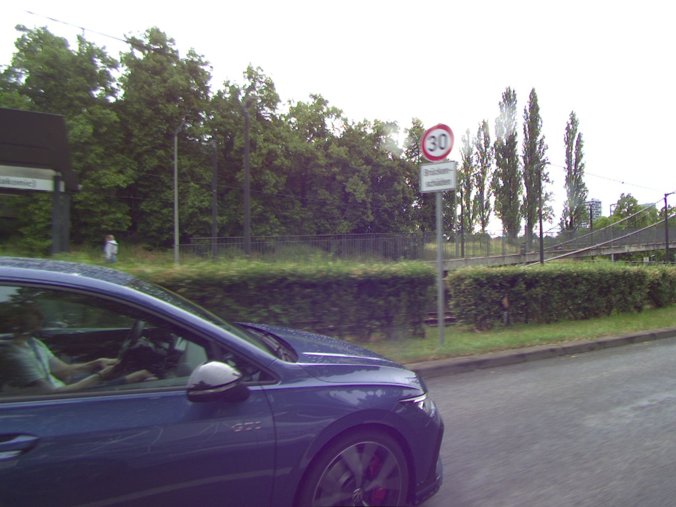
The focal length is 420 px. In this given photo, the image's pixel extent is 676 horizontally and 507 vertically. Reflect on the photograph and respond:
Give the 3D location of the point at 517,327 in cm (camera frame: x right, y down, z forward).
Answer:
(381, 151, 859)

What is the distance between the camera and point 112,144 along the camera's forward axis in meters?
32.2

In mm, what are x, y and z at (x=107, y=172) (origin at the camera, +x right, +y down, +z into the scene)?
(-16286, -5553, 30773)

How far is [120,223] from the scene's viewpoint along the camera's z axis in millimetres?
30815

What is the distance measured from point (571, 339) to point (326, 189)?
3512cm

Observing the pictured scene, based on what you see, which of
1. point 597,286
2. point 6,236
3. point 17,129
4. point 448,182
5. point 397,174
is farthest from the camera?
point 397,174

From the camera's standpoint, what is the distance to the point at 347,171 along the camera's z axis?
42519 mm

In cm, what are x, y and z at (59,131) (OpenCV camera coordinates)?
(-618, -263, 975)

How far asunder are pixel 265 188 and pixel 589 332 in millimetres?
30829

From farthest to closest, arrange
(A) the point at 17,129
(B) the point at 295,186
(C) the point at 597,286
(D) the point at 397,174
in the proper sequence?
(B) the point at 295,186
(D) the point at 397,174
(C) the point at 597,286
(A) the point at 17,129

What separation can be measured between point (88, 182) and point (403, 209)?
91.3 ft

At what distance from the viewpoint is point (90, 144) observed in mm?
30042

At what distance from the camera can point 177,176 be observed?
1317 inches

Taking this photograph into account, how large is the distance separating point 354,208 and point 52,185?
30068 millimetres

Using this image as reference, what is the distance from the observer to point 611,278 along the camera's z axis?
11212 mm

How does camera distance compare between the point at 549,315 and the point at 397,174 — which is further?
the point at 397,174

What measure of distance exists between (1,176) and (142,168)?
22.2 meters

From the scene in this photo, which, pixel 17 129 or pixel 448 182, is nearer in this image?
pixel 448 182

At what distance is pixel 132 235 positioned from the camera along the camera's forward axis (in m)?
40.1

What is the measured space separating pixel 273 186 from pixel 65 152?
84.7 ft

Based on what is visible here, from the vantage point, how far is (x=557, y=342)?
669cm

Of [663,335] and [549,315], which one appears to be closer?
[663,335]

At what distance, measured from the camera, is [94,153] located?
98.8 ft
